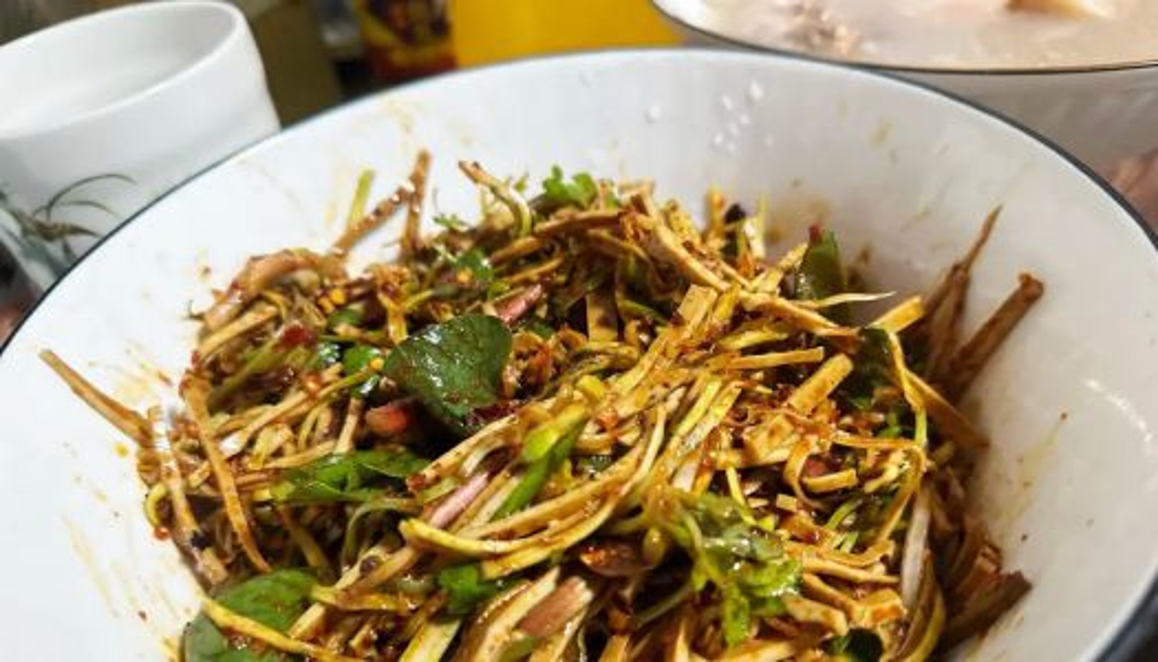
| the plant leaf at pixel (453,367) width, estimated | 0.9 inches |
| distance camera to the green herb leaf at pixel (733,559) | 9.6 inches |
